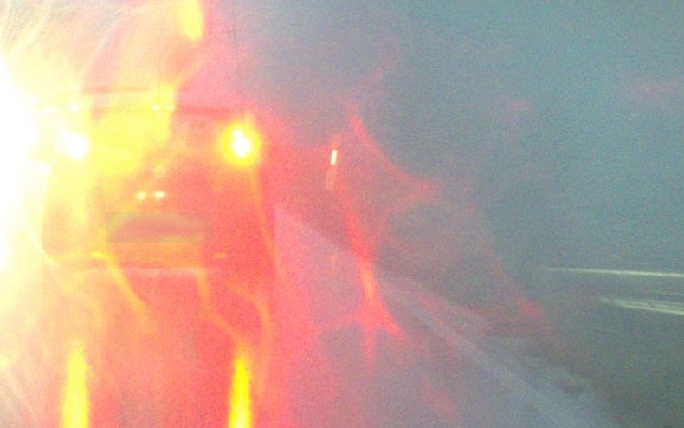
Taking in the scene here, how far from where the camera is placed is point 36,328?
1989 centimetres

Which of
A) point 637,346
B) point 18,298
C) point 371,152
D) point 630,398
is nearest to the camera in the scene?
point 630,398

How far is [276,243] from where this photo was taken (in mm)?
19988

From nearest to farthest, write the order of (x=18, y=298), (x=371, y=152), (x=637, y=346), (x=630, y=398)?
1. (x=630, y=398)
2. (x=637, y=346)
3. (x=18, y=298)
4. (x=371, y=152)

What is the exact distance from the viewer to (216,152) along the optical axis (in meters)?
20.0

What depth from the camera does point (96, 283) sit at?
19914 mm

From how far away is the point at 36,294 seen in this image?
19.8 metres

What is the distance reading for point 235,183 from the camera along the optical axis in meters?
20.0

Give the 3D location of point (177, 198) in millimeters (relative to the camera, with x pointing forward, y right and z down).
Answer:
(20008, -1115, -98)

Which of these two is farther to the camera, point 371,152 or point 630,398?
point 371,152

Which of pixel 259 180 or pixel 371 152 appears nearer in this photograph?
pixel 259 180

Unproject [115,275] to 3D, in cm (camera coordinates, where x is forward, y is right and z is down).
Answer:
(1999, -153, 41)

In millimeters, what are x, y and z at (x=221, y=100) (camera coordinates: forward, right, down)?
(20057, -818, -765)

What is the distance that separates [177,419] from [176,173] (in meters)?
1.65

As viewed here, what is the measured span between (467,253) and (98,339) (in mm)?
4521

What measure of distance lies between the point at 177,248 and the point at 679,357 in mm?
5093

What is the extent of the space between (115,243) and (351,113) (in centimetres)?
1856

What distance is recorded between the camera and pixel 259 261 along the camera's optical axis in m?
20.1

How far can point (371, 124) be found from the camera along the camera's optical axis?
3840 centimetres

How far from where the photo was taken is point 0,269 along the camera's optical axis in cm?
2008

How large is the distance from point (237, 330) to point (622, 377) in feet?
18.4

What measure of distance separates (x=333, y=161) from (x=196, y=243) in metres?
18.4
